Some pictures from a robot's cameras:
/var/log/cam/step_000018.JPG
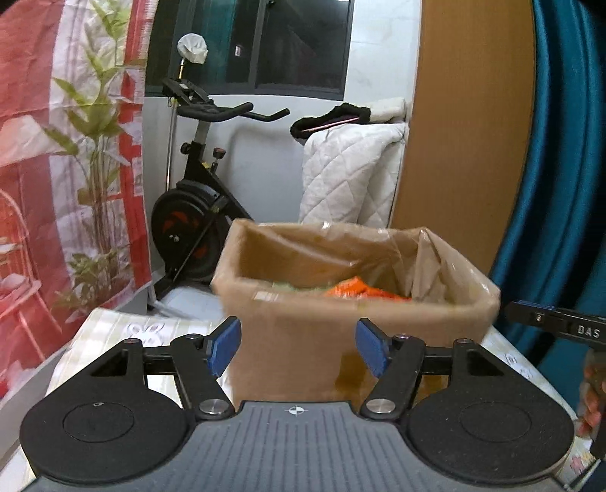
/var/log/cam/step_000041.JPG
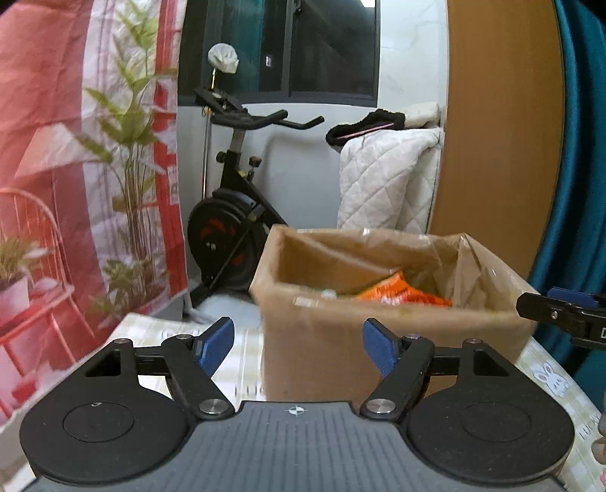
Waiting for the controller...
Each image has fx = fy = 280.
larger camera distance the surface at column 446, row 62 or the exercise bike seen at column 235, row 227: The exercise bike seen at column 235, row 227.
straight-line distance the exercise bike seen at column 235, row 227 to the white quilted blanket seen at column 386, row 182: 73.1 cm.
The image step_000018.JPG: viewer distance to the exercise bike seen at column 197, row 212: 119.6 cm.
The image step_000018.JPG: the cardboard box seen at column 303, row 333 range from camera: 23.3 cm.
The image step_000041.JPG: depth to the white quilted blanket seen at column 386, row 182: 77.5 cm.
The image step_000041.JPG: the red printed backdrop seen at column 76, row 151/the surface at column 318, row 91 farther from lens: The surface at column 318, row 91.
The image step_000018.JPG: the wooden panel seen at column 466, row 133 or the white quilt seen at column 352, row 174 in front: The wooden panel.
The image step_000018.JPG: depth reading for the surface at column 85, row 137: 63.0 cm.
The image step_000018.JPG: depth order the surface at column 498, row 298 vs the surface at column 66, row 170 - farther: The surface at column 66, row 170.
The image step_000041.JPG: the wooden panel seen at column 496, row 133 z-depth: 50.5 cm.
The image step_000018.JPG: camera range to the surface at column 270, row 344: 23.7 cm.
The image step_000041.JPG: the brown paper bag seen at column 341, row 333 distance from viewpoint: 22.4 cm.
